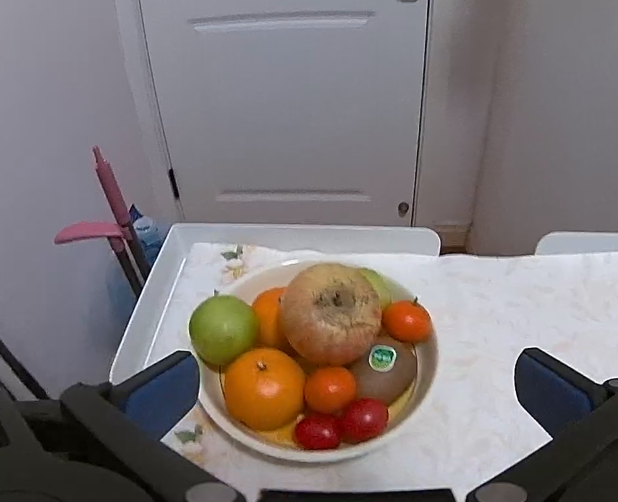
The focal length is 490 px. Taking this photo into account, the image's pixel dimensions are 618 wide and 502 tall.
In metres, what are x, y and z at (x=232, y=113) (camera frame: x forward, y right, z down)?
(1.354, -0.223, -0.387)

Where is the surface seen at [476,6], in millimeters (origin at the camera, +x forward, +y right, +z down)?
(1078, 410, -616)

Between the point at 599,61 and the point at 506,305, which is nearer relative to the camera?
the point at 506,305

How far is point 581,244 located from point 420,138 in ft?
3.114

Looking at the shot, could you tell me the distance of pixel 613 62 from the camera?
1.856ft

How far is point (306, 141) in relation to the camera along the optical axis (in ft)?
4.592

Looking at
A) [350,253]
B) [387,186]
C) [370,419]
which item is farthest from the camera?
[387,186]

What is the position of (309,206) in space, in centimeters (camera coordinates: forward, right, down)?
(155.7, 0.0, -14.0)

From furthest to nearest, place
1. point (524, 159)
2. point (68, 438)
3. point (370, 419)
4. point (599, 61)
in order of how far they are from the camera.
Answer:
point (524, 159)
point (599, 61)
point (370, 419)
point (68, 438)

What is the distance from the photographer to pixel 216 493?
0.207 feet

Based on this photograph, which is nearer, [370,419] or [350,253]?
[370,419]

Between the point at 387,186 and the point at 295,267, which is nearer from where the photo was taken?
the point at 295,267

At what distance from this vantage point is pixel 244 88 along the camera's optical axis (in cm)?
129.9

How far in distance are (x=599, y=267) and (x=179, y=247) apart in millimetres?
443

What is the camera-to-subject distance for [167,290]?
45.9cm

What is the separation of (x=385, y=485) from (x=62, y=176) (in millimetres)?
976

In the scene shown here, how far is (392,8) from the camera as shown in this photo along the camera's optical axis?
1.110 m

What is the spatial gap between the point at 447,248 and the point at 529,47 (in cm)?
82.3

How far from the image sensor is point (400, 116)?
4.313 feet

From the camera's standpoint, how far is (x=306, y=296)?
0.333m

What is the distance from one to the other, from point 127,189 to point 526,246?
1.063 meters

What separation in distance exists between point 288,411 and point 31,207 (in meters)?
0.814

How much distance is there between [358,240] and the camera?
0.488 meters
